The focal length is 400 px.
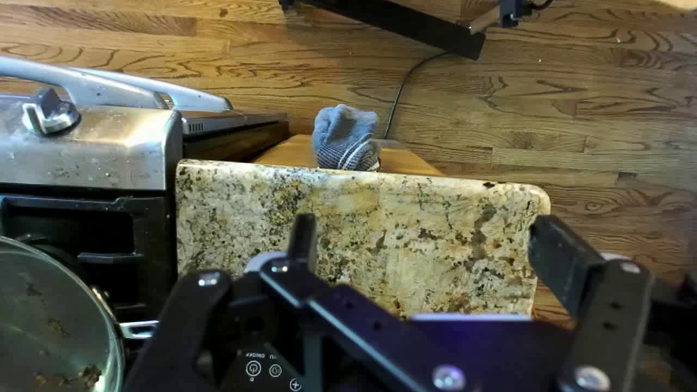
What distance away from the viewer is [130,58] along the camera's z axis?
127.4 centimetres

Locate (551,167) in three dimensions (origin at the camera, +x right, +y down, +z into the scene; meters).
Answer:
(0.691, -0.100, 1.376)

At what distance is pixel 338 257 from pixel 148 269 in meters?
0.21

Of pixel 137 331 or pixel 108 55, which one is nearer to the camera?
pixel 137 331

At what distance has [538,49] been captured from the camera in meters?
1.28

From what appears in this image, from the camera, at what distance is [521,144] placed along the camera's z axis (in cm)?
135.3

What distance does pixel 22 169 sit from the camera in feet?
1.38

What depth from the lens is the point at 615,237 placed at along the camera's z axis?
144.6 centimetres

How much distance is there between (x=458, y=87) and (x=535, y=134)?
308 millimetres

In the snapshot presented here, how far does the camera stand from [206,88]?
4.255 ft

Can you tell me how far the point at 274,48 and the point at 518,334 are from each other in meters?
1.30

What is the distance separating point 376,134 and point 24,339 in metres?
1.07

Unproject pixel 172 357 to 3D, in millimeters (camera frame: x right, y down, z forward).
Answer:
(-36, 33, 82)

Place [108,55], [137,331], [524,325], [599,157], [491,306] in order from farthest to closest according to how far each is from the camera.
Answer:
1. [599,157]
2. [108,55]
3. [491,306]
4. [137,331]
5. [524,325]

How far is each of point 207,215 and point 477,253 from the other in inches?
12.33

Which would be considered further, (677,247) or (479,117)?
(677,247)

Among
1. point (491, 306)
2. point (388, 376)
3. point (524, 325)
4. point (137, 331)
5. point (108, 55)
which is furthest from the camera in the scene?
point (108, 55)

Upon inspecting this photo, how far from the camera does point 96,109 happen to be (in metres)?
0.45

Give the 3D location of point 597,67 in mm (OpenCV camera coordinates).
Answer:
(804, -422, 1304)

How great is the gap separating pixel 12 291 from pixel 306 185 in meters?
0.34

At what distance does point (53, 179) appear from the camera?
1.390 ft

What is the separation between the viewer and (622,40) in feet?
4.23
